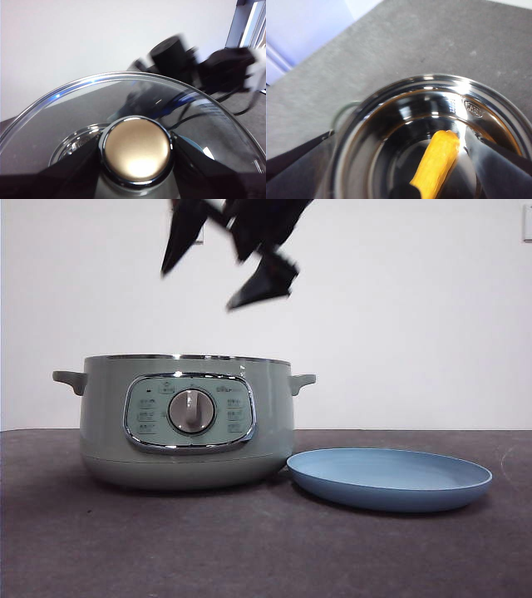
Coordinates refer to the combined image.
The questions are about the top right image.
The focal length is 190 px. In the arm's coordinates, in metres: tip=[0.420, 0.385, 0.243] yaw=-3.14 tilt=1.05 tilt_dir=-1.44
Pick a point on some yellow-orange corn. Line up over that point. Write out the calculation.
Yellow-orange corn: at (438, 162)
Where the gripper would land: (423, 182)
Offset right in the picture: about 0.022 m
Offset up in the picture: about 0.022 m
Picture right, in the arm's axes = (cos(yaw), sin(yaw)) = (cos(-3.14), sin(-3.14)) = (-1.000, -0.002)
Picture up, in the arm's axes = (-sin(yaw), cos(yaw)) = (0.002, -1.000)
Move = offset right * picture right + offset up * picture up = 0.022 * (-1.000, -0.002) + 0.022 * (0.002, -1.000) = (-0.022, -0.022) m
Target = tip + move = (0.420, 0.385) + (-0.022, -0.022) = (0.398, 0.363) m
Length of the move = sqrt((-0.022)^2 + (-0.022)^2) = 0.031 m
Lined up before moving (within 0.02 m)? 0.031 >= 0.02, so no
